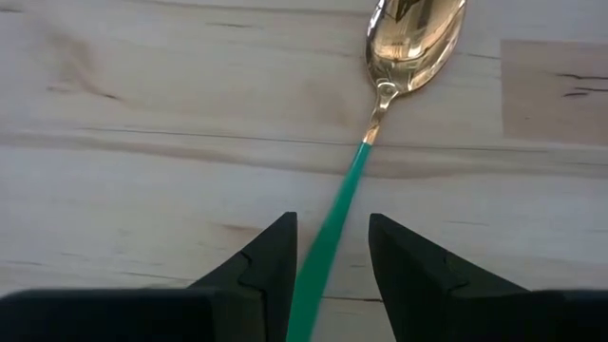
(1) How far is the gold spoon at pixel <414, 25> beyond where the jaws currently end, along the gripper axis?
A. 1.6 cm
B. 2.4 cm
C. 3.5 cm
D. 5.1 cm
Solution: C
(2) how far left or right do the fingers have to go to be in line with the gold spoon at pixel <414, 25>
A. 3.2 cm to the right
B. 3.2 cm to the left
Solution: A
(3) Identify whether the end effector should move up or down in the wrist image to point at the gold spoon at pixel <414, 25>.
A. up
B. down
Solution: A
